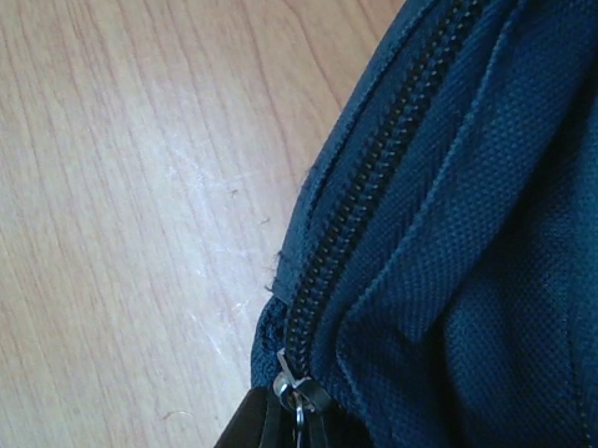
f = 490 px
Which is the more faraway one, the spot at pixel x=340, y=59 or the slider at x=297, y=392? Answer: The spot at pixel x=340, y=59
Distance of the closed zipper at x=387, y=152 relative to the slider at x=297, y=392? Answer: Approximately 4.6 cm
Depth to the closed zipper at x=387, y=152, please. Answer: Approximately 8.6 cm
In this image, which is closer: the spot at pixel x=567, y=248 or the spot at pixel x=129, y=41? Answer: The spot at pixel x=567, y=248
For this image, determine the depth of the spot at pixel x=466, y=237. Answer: Approximately 9.3 cm
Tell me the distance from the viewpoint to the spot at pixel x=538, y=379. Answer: Approximately 10.2 cm
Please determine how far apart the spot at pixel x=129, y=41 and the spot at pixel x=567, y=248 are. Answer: Approximately 12.1 cm
